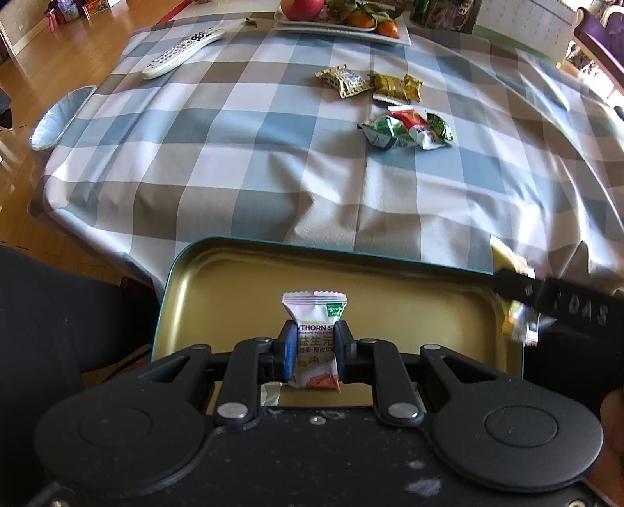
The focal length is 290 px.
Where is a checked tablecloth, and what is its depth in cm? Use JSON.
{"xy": [234, 156], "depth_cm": 31.3}
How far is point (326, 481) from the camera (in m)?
0.04
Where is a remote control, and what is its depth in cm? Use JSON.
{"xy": [181, 52], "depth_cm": 36.6}
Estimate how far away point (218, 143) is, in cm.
31.9
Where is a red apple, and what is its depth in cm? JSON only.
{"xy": [302, 8], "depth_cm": 36.3}
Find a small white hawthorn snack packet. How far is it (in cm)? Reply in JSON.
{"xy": [315, 335], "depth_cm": 13.8}
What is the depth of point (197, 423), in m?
0.05
